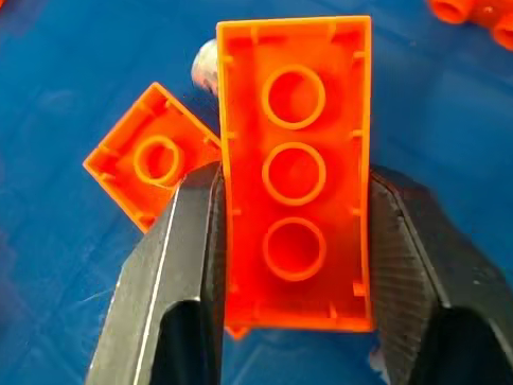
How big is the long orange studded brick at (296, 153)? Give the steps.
Real span ≈ 6.5 cm
Opposite edges: (293, 19), (302, 328)
Span in pixels = √((302 − 293)² + (328 − 19)²) = 309 px
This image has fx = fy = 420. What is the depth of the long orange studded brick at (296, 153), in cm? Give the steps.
Depth = focal length × real span ÷ span in pixels = 420 × 6.5 ÷ 309 = 8.8 cm
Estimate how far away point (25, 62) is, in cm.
14.6
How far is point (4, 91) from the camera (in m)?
0.145
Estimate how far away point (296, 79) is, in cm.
9.2
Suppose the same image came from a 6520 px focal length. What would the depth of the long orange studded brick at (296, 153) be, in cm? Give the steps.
Depth = focal length × real span ÷ span in pixels = 6520 × 6.5 ÷ 309 = 137.2 cm
